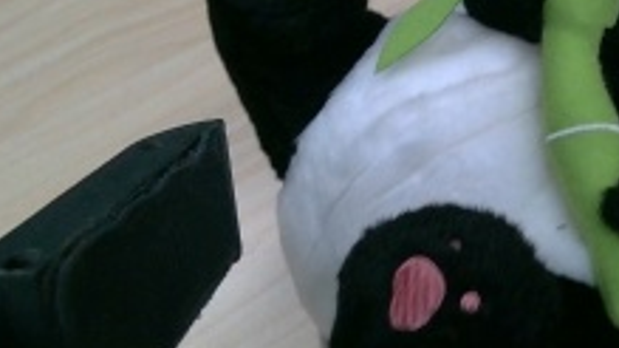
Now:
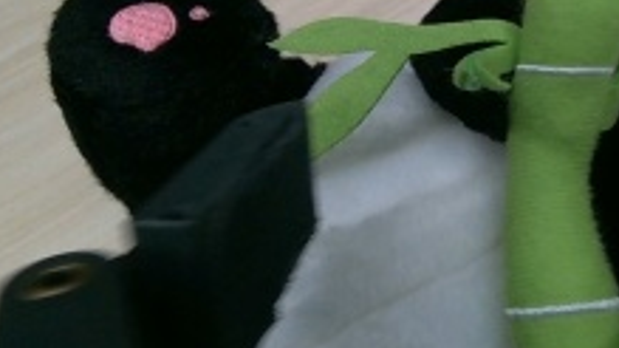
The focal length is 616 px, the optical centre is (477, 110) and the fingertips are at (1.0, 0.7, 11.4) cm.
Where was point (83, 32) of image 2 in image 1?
out of view
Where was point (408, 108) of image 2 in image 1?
[467, 27]
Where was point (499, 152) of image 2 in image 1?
[534, 48]
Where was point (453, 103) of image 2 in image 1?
[499, 22]
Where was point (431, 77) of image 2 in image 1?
[483, 4]
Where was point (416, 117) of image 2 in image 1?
[473, 31]
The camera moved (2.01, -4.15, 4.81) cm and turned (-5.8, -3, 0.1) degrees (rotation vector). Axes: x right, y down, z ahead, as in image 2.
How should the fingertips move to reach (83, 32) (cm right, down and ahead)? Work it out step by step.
Same point in image 1: out of view, so can't triangulate
Estimated depth ≈ 12.0 cm
Right of the camera = (x - centre x) · depth / focal length = (83 - 477) · 12.0 / 616 = -7.7 cm
Down from the camera = (y - centre y) · depth / focal length = (32 - 110) · 12.0 / 616 = -1.5 cm
From the fingertips = (right, down, depth) - fingertips = (-7.7, -1.5, 12.0) - (1.0, 0.7, 11.4) = (-8.7, -2.2, 0.6) cm
Between the fingers? no
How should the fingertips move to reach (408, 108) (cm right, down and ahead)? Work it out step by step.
Same point in image 1: (467, 27)
Lens distortion: small
With the camera's turn undone = (467, 27) rotated by (5.8, 3, -0.1) degrees = (499, -38)
Shift in y = -38 - 108 = -146 px
Pixels from centre = -38 - 110 = -148 px
Depth = (focal length · move down - pixels from centre · move ahead) / shift = (616 · (-4.15) - (-148) · 4.81) / (-146) = (-2556.4 - (-711.88)) / (-146) = -1844.52 / (-146) = 12.6 cm
Right of the camera = (x - centre x) · depth / focal length = (408 - 477) · 12.6 / 616 = -1.4 cm
Down from the camera = (y - centre y) · depth / focal length = (108 - 110) · 12.6 / 616 = 0.0 cm
From the fingertips = (right, down, depth) - fingertips = (-1.4, 0.0, 12.6) - (1.0, 0.7, 11.4) = (-2.4, -0.7, 1.2) cm
Between the fingers? no
